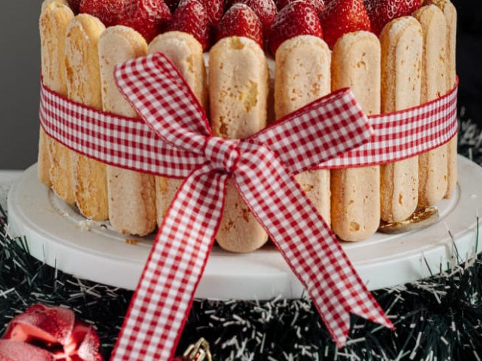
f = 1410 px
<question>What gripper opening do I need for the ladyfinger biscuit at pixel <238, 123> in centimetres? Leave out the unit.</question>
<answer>2.8</answer>
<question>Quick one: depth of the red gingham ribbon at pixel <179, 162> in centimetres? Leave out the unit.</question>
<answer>74.3</answer>
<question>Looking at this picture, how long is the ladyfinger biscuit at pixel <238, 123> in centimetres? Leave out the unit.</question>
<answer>11.3</answer>
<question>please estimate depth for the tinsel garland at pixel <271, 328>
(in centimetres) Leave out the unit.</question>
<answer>74.6</answer>
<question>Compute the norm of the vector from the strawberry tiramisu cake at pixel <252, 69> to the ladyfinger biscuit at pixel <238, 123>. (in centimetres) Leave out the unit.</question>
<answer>3.0</answer>
